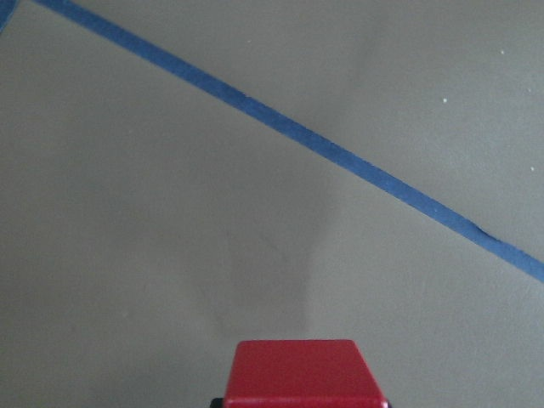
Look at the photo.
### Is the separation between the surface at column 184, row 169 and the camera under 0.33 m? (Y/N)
Y.

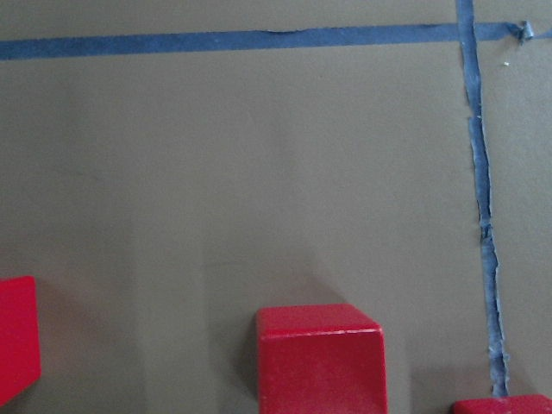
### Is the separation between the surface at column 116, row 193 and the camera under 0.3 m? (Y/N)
Y.

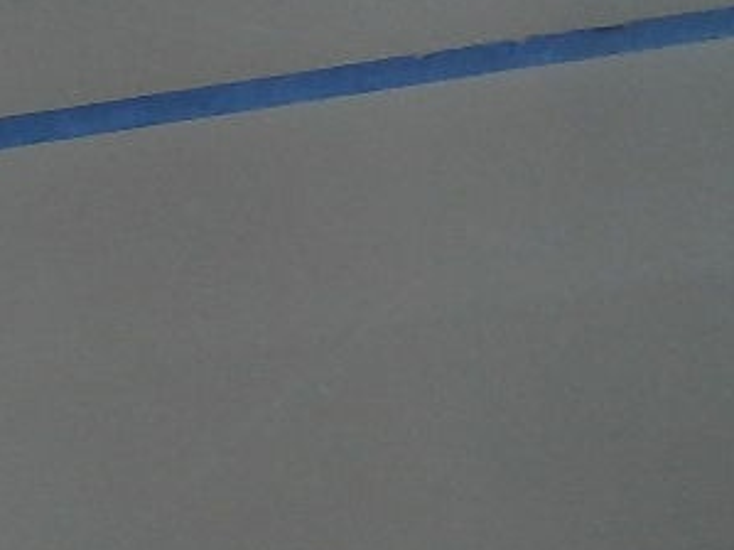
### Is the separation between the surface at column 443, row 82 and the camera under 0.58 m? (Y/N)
Y.

